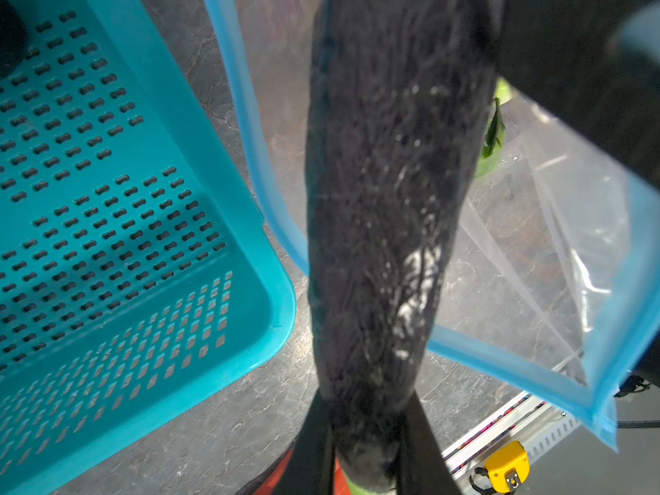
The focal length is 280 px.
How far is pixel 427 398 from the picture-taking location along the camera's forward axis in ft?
1.055

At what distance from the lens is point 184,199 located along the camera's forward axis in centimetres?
22.9

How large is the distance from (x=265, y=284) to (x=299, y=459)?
9.0 cm

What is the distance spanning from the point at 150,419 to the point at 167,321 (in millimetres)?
74

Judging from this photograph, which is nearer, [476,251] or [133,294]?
[133,294]

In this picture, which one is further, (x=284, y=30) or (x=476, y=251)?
(x=476, y=251)

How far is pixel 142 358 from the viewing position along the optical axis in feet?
0.638

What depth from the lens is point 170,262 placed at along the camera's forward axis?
0.240 metres

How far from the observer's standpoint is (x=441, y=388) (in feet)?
1.055

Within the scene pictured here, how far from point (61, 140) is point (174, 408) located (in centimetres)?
18.8

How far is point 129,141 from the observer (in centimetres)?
21.4

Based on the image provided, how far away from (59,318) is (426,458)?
0.290 meters

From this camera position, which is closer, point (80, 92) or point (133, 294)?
point (80, 92)

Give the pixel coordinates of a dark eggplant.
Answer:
[386,215]

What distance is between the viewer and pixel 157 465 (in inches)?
11.41

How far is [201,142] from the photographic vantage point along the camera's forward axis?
0.416 feet

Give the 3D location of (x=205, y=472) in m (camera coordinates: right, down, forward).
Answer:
(-0.124, 0.213, 0.300)

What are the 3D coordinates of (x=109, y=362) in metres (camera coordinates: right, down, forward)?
(-0.150, 0.074, 0.209)
